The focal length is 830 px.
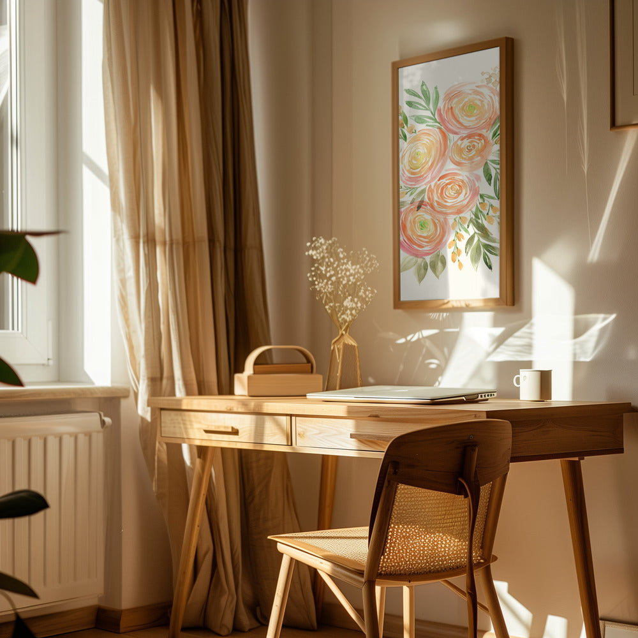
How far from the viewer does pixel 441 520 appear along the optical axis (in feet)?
5.15

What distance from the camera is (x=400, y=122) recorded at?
8.39 ft

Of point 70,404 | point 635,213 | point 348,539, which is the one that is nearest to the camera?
point 348,539

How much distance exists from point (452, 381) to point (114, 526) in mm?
1133

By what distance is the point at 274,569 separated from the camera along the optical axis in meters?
2.65

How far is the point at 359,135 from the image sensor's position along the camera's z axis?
2693 millimetres

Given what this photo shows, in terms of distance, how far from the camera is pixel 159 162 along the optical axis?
252 cm

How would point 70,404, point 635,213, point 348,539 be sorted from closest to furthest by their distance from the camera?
1. point 348,539
2. point 635,213
3. point 70,404

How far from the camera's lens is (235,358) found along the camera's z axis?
108 inches

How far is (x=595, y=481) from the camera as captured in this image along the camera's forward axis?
85.1 inches

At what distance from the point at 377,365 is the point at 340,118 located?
2.71ft

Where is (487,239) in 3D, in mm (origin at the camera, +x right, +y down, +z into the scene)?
(481, -226, 2369)

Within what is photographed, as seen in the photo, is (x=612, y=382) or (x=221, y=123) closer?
(x=612, y=382)

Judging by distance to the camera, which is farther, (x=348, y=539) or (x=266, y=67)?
(x=266, y=67)

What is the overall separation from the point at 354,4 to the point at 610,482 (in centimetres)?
169

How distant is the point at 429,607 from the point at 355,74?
1686 mm

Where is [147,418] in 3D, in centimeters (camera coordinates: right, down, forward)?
(-51, 30, 249)

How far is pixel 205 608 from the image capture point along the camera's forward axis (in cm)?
258

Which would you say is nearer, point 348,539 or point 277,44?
point 348,539

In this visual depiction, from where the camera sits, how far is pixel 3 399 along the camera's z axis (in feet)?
7.50

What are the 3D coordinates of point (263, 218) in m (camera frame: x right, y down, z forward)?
(-0.20, -0.36, 2.94)

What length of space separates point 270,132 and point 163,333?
87 cm

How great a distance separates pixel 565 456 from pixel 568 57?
3.59ft
